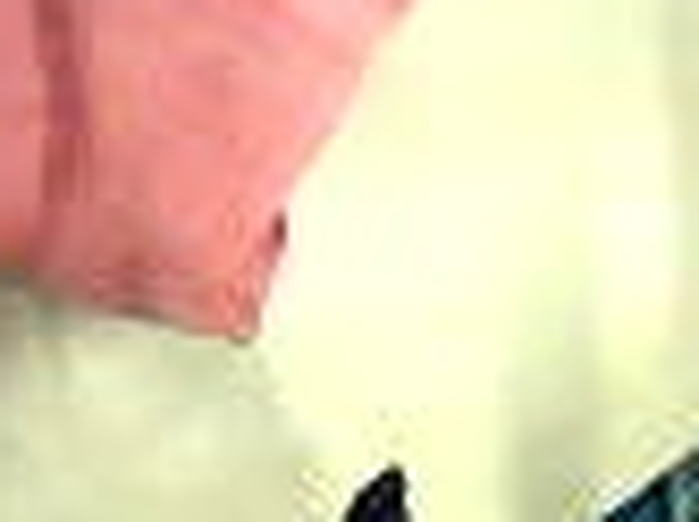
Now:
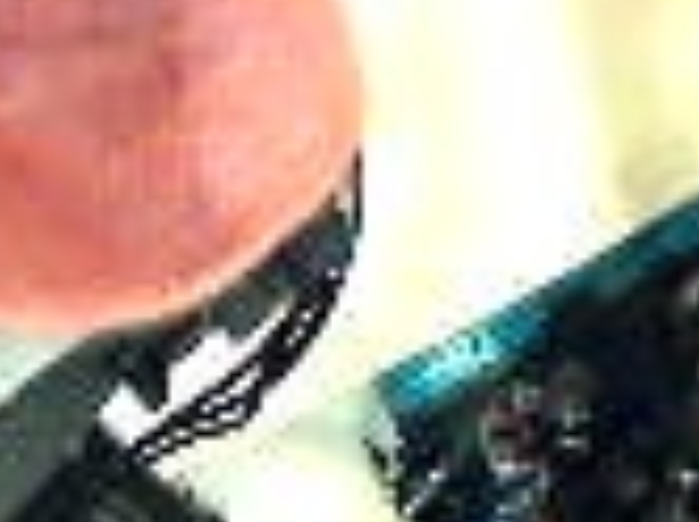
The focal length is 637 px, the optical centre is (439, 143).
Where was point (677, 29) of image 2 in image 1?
[598, 206]
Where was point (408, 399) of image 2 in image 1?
out of view
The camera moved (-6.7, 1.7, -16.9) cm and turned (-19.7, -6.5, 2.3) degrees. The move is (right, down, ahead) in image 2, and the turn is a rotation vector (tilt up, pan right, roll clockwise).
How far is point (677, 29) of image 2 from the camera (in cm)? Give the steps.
In image 1: (598, 206)
Lens distortion: too large to triangulate
Estimated depth ≈ 35.1 cm
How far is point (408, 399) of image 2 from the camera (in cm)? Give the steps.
In image 1: out of view, so can't triangulate
Estimated depth ≈ 43.2 cm
